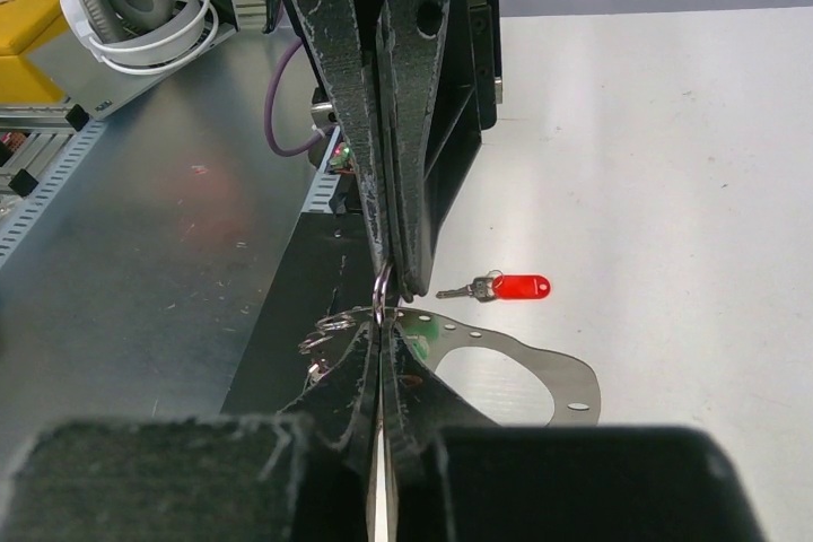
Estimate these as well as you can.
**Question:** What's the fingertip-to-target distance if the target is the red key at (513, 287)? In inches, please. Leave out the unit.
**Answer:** 11

